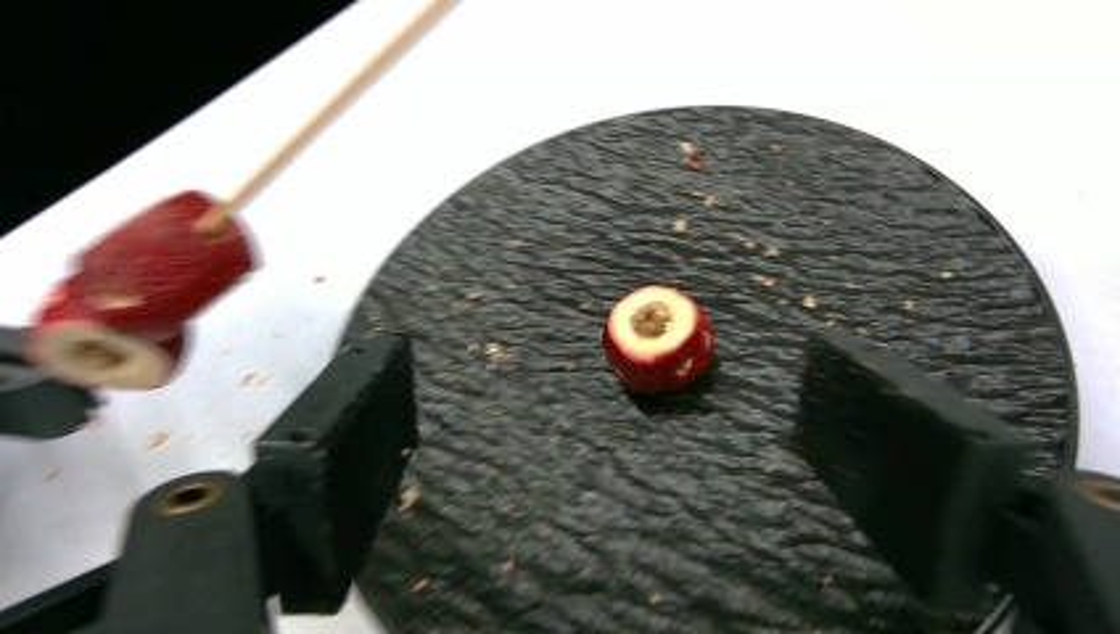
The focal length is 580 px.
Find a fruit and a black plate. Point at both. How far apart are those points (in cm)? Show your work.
Fruit: at (659, 336), depth ≈ 16.1 cm
Black plate: at (619, 513), depth ≈ 15.2 cm
Difference across the image ≈ 4.8 cm
Depth difference = 16.1 − 15.2 = 0.9 cm
Distance = √(difference across the image² + depth difference²) = √(4.8² + 0.9²) = 4.9 cm
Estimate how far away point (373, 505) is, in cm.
8.1
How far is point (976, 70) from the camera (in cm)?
22.2
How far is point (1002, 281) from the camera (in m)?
0.148
